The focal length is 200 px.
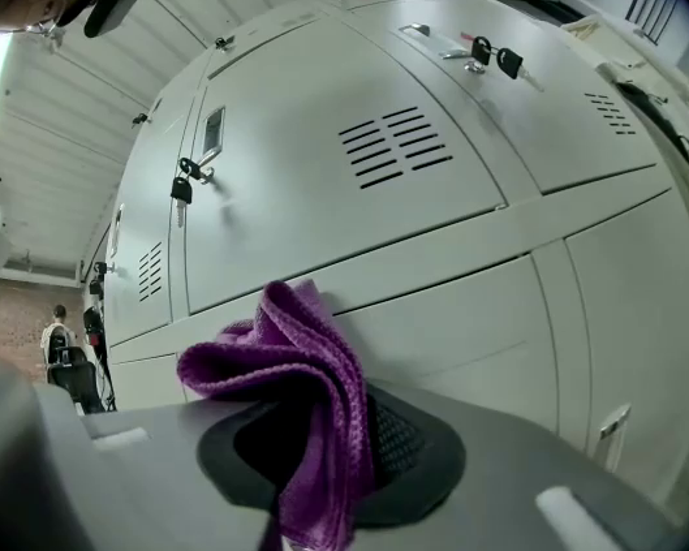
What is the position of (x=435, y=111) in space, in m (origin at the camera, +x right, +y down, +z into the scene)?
(0.070, -0.126, 0.119)

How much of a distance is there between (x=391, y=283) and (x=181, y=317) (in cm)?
19.0

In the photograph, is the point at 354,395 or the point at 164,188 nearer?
the point at 354,395

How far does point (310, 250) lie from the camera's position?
0.416ft

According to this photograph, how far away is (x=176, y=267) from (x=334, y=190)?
175 millimetres

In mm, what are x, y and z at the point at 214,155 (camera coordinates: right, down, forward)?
(-143, -134, 175)

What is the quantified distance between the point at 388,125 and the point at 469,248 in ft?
0.350

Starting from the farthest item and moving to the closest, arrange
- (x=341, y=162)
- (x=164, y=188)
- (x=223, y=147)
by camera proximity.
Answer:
(x=164, y=188) > (x=223, y=147) > (x=341, y=162)

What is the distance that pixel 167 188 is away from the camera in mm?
198

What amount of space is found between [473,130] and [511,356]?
152 mm

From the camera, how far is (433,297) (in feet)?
0.341

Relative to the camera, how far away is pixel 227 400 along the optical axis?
2.65 inches

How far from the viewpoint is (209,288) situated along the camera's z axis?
146mm

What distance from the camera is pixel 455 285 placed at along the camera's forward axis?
0.102 metres

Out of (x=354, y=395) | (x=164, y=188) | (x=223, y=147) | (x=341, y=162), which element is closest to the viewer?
(x=354, y=395)

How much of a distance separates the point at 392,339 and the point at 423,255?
51 millimetres

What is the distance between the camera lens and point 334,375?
0.260ft

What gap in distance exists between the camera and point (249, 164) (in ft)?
0.510

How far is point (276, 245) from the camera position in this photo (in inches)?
5.28

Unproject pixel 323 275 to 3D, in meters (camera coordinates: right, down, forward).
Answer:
(-0.013, 0.000, 0.122)

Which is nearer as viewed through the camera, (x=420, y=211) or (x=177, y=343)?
(x=420, y=211)

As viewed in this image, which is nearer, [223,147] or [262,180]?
[262,180]

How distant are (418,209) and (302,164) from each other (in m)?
0.093
